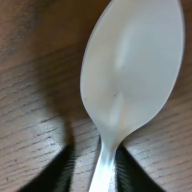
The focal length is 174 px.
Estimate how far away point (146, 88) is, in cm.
7.8
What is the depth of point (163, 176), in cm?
9.9
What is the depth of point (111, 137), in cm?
8.9
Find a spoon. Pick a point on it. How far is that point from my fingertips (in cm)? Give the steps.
Where the fingertips would meet: at (93, 158), depth ≈ 9.5 cm
Spoon: at (133, 70), depth ≈ 7.5 cm
Ahead = object depth - fingertip depth = 7.5 - 9.5 = -2.0 cm
Right of the fingertips ≈ 1.7 cm
Down from the fingertips ≈ -4.6 cm
Total distance = sqrt(ahead^2 + right^2 + down^2) = sqrt((-2.0)^2 + 1.7^2 + (-4.6)^2) = 5.3 cm
